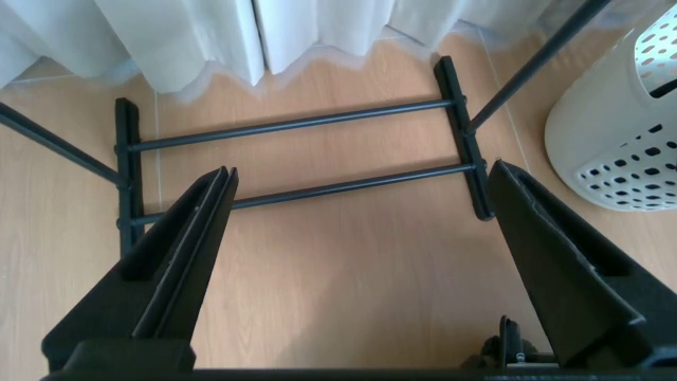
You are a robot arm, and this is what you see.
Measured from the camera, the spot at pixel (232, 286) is 70.4 cm away.
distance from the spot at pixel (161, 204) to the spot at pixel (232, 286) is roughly 23.7 cm
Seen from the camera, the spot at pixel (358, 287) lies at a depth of 71.5 cm.
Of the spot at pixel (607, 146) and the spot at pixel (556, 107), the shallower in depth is the spot at pixel (607, 146).
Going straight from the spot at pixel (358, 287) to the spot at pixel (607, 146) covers 54.3 cm.
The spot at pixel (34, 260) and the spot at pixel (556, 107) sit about 117.3 cm from each other.
